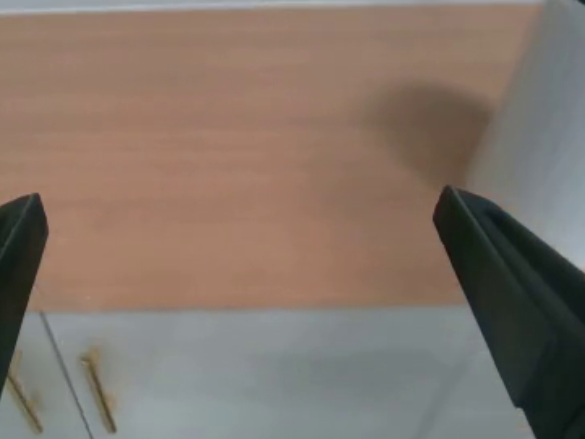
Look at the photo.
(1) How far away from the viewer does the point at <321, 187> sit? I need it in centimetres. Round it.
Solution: approx. 54 centimetres
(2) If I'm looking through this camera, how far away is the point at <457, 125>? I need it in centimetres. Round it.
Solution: approx. 65 centimetres
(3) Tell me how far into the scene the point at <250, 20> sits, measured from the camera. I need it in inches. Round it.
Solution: approx. 33 inches
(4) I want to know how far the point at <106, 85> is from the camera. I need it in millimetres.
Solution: approx. 642 millimetres
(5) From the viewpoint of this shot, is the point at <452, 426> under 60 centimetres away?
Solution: no
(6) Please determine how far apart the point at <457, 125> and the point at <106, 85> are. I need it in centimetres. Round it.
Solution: approx. 43 centimetres
